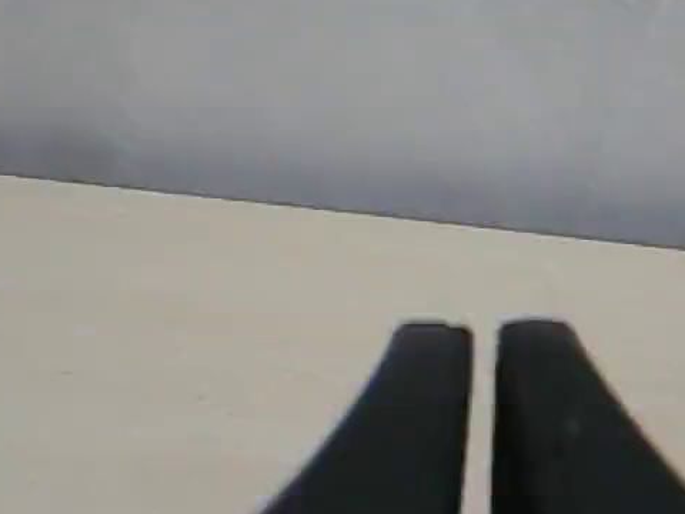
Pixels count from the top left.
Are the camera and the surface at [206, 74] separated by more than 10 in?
yep
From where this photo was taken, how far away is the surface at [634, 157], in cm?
The surface at [634, 157] sits 71.4 cm from the camera.
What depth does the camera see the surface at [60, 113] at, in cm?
The range from the camera to the surface at [60, 113] is 75.5 cm.
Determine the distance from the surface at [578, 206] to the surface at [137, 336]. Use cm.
The distance separating the surface at [578, 206] and the surface at [137, 336] is roughly 28.0 cm.
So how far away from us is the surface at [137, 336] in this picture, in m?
From where the picture was taken, the surface at [137, 336] is about 0.579 m away.
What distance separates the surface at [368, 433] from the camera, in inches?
Measured from the camera, the surface at [368, 433] is 3.7 in away.
